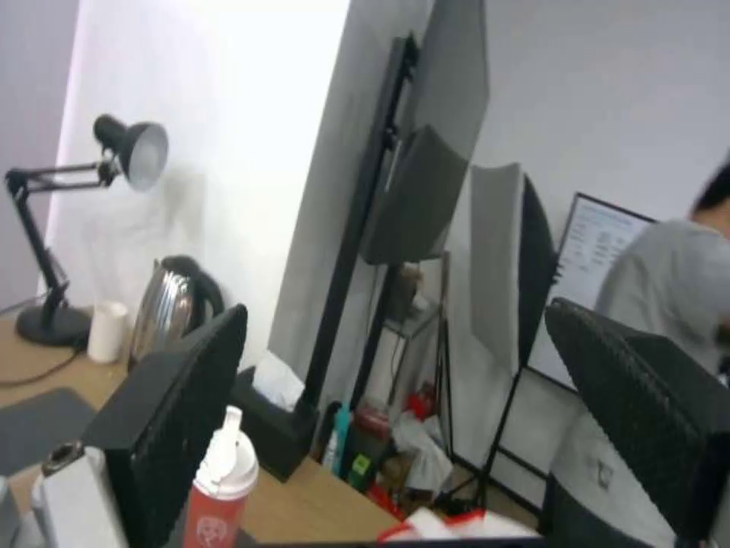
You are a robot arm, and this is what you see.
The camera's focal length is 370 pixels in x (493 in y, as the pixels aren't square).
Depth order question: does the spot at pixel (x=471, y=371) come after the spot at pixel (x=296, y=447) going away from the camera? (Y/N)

Y

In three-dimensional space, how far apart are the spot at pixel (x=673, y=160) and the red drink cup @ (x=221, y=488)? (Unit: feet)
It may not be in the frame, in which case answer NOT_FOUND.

roughly 10 feet

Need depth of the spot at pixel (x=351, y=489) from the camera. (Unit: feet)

3 feet or so.

